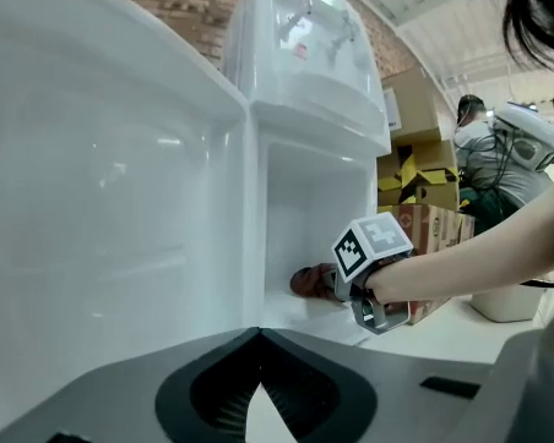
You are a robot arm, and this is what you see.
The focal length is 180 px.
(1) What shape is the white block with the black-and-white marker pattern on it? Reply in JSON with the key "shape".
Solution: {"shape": "cube"}
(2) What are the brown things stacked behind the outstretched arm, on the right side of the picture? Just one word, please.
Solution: Boxes
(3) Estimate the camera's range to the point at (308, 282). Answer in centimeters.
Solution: Roughly 40.1 centimeters
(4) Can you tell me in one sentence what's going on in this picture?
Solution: Seen from a gripper-mounted camera, a person's arm reaches with another handheld gripper toward a dark reddish-brown object in a glossy white basin-like fixture, while someone else stands near cardboard boxes in the background.
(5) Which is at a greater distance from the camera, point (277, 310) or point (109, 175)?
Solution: Point (277, 310)
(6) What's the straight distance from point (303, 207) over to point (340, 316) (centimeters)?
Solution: Roughly 28.0 centimeters
